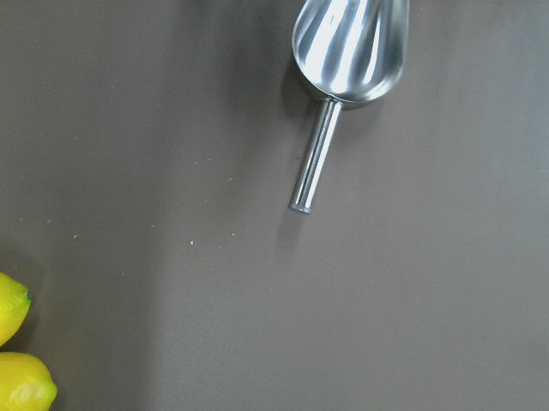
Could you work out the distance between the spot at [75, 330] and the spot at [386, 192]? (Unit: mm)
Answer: Around 303 millimeters.
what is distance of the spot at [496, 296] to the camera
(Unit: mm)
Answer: Roughly 391 millimeters.
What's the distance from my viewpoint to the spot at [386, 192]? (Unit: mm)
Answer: Estimated at 373 millimeters.
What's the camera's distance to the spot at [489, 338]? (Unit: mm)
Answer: Roughly 392 millimeters.
